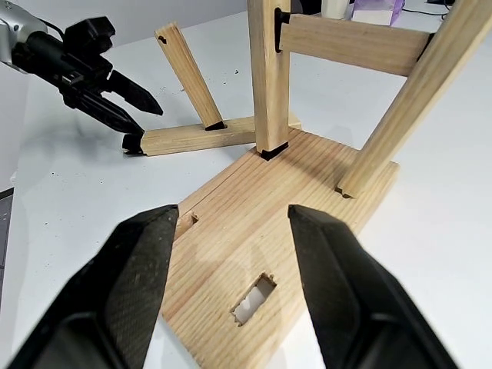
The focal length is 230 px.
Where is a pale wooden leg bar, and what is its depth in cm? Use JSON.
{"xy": [467, 24], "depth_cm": 10.8}
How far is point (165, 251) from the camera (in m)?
0.09
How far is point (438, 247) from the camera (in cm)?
18.4
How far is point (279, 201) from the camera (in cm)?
20.8
